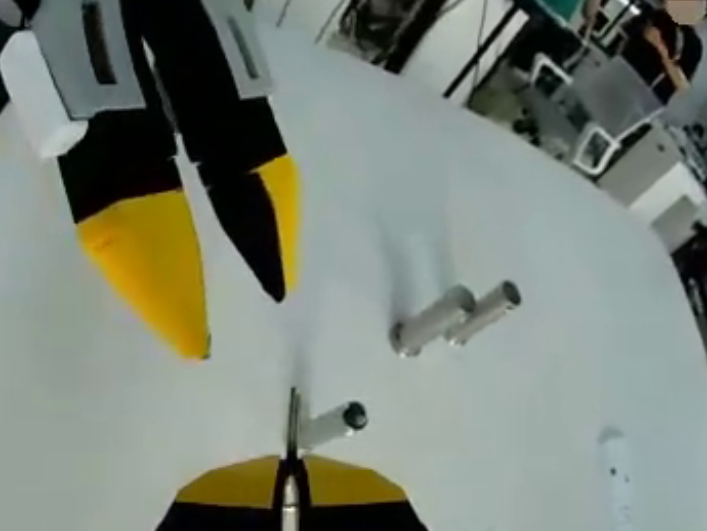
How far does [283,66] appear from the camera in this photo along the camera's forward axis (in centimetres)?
41.4

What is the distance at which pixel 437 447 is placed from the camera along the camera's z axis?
267mm

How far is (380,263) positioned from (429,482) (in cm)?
16.0

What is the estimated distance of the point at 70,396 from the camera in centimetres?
17.3

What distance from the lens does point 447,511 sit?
246mm

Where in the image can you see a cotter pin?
[289, 429]

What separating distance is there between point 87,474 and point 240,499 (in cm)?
13.5

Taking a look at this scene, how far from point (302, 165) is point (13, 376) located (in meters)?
0.26

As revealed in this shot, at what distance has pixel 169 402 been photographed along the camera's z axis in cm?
19.9

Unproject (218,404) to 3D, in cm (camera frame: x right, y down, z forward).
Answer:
(-6.9, 7.4, 21.2)

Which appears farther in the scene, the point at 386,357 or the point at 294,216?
the point at 386,357

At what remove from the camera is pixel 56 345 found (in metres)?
0.18

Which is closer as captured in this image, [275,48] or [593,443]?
[593,443]

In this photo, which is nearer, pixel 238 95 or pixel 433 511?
pixel 238 95

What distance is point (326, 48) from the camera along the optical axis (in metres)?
0.48

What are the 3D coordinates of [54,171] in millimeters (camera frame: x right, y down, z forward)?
(-190, -63, 228)

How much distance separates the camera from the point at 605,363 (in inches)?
17.00

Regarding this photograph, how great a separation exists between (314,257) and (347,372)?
83 mm
